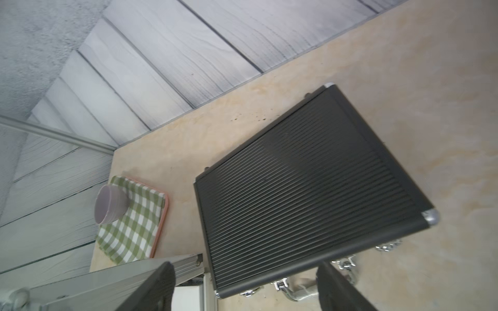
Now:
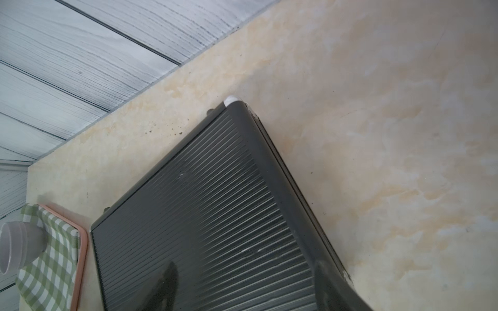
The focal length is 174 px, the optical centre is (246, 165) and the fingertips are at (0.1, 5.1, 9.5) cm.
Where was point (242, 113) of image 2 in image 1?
[340, 92]
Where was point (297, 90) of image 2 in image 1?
[371, 85]
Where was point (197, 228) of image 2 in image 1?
[299, 171]
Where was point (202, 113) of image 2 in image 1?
[286, 103]
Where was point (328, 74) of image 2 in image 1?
[398, 74]
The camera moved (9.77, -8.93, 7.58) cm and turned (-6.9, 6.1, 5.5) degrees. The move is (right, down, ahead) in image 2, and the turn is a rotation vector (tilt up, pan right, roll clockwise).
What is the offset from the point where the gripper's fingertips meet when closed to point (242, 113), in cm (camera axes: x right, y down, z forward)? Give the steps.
Match in image 1: (340, 92)
Lens distortion: small
Corrected for the turn = (340, 92) rotated by (6.9, -6.1, -5.5) degrees = (314, 62)
Parallax in x = 314 − 242 = 72 px
Pixels from centre = 314 − 246 = 68 px
Depth = (focal length × move right − pixels from centre × move ahead) / parallax = (174 × 9.77 − 68 × 7.58) / 72 = (1699.98 − 515.44) / 72 = 1184.54 / 72 = 16.5 cm
Right of the camera ≈ -0.3 cm
Down from the camera ≈ -4.5 cm
Offset = (right, down, depth) − fingertips = (-0.3, -4.5, 16.5) − (0.1, 5.1, 9.5) = (-0.4, -9.6, 7.0) cm
Between the fingers? no
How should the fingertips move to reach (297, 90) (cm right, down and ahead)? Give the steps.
Match in image 1: (371, 85)
Lens distortion: small
Corrected for the turn = (371, 85) rotated by (6.9, -6.1, -5.5) degrees = (343, 53)
Parallax in x = 343 − 297 = 46 px
Pixels from centre = 343 − 246 = 97 px
Depth = (focal length × move right − pixels from centre × move ahead) / parallax = (174 × 9.77 − 97 × 7.58) / 46 = (1699.98 − 735.26) / 46 = 964.72 / 46 = 21.0 cm
Right of the camera ≈ 6.3 cm
Down from the camera ≈ -8.5 cm
Offset = (right, down, depth) − fingertips = (6.3, -8.5, 21.0) − (0.1, 5.1, 9.5) = (6.2, -13.6, 11.5) cm
Between the fingers? no
